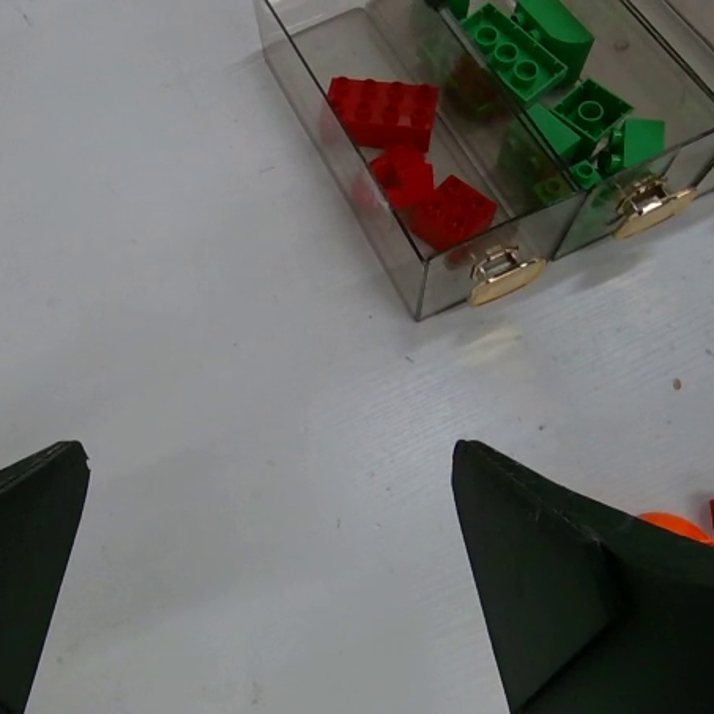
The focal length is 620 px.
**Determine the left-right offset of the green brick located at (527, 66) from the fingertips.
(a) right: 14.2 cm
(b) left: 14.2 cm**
a

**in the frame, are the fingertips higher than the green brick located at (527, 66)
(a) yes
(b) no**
b

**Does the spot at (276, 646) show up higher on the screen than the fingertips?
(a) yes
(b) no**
b

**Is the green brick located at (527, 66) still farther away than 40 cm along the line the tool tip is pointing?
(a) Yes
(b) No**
b

